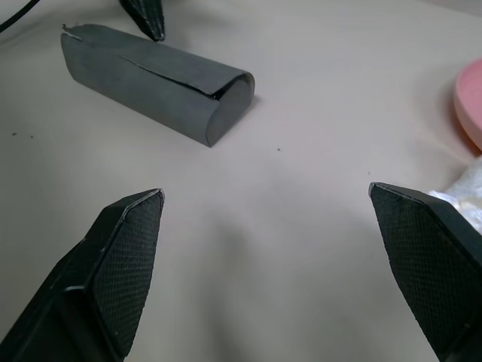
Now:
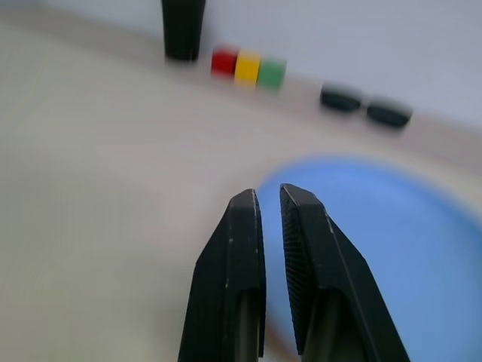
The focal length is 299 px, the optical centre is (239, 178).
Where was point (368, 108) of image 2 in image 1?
out of view
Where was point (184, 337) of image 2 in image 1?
on the gripper
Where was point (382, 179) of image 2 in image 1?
out of view
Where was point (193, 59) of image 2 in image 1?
out of view
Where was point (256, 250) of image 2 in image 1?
on the gripper
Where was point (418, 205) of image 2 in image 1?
out of view
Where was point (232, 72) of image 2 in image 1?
out of view
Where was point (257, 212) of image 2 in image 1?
on the gripper
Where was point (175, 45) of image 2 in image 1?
out of view
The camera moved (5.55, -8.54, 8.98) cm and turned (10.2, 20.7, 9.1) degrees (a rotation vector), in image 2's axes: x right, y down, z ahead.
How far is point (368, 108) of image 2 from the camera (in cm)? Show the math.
Match in image 1: out of view, so can't triangulate
Estimated depth ≈ 47.4 cm
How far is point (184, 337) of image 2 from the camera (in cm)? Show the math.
Match in image 1: it moves with the camera, so can't triangulate
Estimated depth ≈ 5.3 cm
